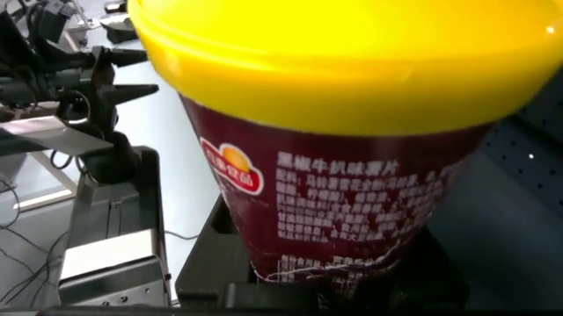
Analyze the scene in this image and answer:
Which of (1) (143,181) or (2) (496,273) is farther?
(1) (143,181)

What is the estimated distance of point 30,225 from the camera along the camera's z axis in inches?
58.04

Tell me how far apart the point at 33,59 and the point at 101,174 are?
0.686 feet

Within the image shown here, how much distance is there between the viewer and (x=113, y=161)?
0.500 m

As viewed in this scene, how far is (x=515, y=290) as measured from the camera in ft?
0.891

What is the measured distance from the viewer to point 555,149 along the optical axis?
31.5 centimetres

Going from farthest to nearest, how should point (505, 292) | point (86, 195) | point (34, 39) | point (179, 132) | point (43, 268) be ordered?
point (179, 132), point (43, 268), point (86, 195), point (34, 39), point (505, 292)

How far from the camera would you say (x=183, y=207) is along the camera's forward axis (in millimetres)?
1460

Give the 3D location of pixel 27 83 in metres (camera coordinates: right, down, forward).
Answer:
(-0.333, -0.097, 0.378)

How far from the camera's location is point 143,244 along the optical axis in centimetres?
45.8

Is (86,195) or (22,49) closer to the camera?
(22,49)

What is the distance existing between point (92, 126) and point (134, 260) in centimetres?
21.3

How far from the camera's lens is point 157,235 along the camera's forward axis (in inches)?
18.73

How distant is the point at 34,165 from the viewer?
1823mm

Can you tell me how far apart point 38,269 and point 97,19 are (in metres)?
2.611

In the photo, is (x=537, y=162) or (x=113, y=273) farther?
(x=113, y=273)

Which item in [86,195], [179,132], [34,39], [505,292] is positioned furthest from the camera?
[179,132]

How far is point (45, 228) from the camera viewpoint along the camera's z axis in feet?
4.737

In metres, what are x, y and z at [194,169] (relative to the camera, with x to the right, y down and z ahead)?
(-0.473, 0.071, 1.603)

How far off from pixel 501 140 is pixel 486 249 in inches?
5.74

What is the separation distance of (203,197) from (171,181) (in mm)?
243

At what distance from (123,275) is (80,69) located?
0.303m

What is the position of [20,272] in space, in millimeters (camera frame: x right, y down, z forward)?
(-1182, 529, 1307)
